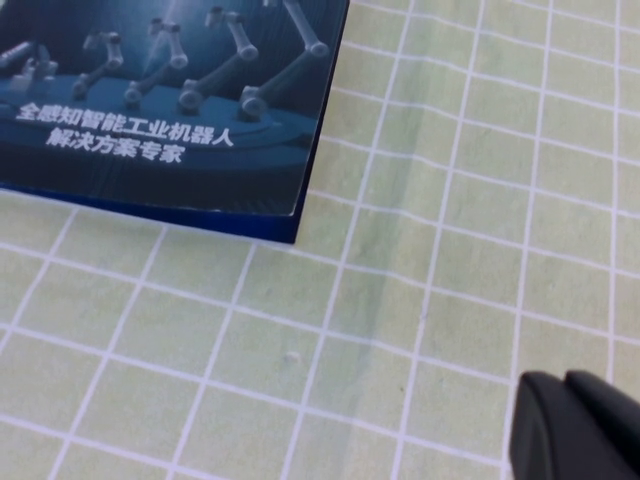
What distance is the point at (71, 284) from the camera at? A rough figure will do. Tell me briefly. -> Close to 30 cm.
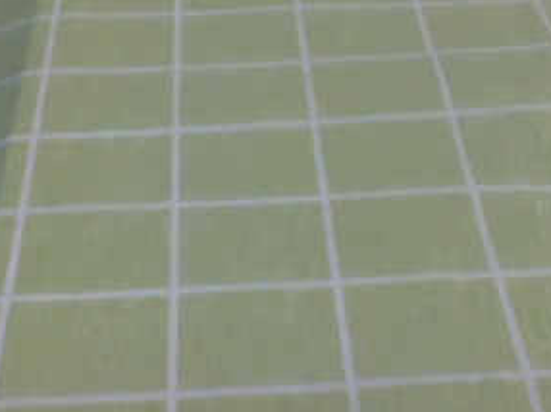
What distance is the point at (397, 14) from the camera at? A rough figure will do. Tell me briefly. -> Close to 49 cm.
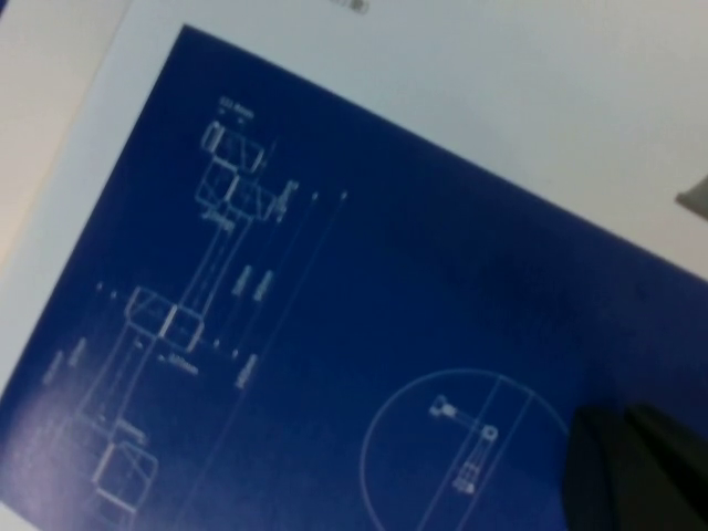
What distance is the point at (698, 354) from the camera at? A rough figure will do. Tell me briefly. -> Close to 11 cm.
